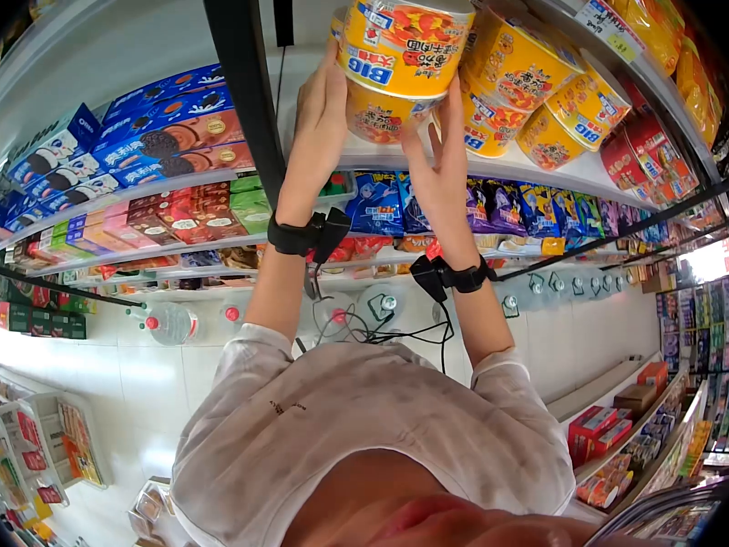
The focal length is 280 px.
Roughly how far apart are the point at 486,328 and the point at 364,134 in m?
0.314

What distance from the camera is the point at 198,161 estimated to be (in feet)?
0.933

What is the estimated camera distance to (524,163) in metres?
0.403

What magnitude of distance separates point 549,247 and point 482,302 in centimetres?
94.8

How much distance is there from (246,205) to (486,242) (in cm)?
81.5

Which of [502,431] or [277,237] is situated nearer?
[502,431]

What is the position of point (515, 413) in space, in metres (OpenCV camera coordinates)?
(0.168, 0.152, 0.248)

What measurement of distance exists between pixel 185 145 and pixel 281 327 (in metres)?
0.266

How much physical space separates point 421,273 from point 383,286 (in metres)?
0.911

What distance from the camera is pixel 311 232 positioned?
309mm

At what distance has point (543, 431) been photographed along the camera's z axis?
0.685 ft

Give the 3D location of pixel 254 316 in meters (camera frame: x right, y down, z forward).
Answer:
(-0.144, 0.057, 0.347)

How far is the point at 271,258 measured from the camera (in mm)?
322

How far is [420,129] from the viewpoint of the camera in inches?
13.80

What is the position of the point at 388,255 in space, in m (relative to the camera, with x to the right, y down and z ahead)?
(0.078, -0.057, 0.899)

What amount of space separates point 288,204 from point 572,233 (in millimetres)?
843

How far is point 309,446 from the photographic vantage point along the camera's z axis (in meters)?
0.211

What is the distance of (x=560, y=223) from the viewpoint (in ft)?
2.231

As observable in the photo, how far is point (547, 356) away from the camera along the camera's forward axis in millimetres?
1756
